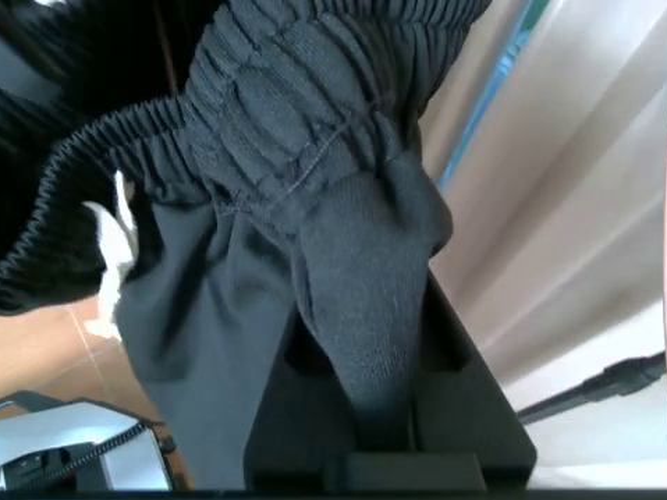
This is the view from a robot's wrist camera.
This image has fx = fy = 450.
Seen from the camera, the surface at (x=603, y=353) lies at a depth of 31.6 inches.
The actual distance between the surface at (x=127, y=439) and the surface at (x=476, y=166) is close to 35.3 inches.
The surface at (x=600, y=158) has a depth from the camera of 24.5 inches.
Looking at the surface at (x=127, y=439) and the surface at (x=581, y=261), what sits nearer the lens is the surface at (x=581, y=261).
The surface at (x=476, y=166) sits 32.4 inches from the camera.
